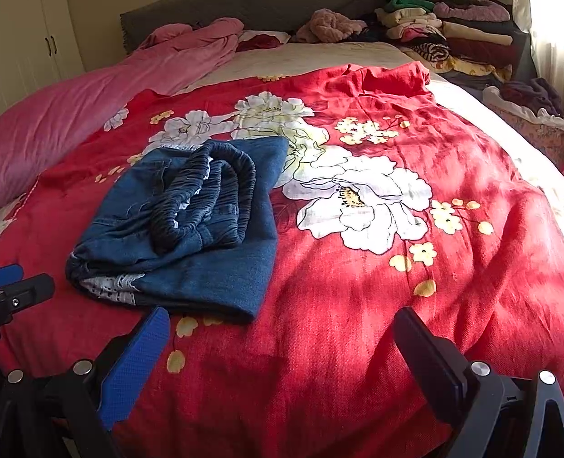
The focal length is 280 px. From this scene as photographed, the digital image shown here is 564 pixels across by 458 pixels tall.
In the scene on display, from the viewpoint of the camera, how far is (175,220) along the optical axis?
0.208m

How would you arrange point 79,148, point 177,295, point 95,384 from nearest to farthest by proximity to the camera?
1. point 95,384
2. point 177,295
3. point 79,148

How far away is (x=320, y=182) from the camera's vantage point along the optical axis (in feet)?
0.907

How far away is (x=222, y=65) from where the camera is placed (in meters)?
1.131

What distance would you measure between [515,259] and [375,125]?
30.2cm

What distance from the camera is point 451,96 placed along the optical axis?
0.534 metres

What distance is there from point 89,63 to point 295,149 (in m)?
3.055

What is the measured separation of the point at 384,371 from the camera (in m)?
0.145

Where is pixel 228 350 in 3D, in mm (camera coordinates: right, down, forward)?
(-36, 81, 172)

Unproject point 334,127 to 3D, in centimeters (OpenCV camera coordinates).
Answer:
(7.9, -15.4, 39.6)

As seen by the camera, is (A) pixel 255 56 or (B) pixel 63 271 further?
(A) pixel 255 56

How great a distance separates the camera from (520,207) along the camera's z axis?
20.6 centimetres

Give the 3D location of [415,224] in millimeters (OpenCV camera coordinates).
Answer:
(117, -4, 227)

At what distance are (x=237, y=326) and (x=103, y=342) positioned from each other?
121 millimetres

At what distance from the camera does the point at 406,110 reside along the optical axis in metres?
0.403

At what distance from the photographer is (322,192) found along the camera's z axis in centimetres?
26.5

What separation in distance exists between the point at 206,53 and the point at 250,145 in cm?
105.1

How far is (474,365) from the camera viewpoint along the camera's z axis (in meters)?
0.062

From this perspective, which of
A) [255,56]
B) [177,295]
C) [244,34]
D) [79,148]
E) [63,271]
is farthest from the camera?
[244,34]

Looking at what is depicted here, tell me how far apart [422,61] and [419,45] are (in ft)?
0.376

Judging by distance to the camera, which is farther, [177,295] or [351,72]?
[351,72]

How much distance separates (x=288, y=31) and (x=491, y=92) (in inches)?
54.56
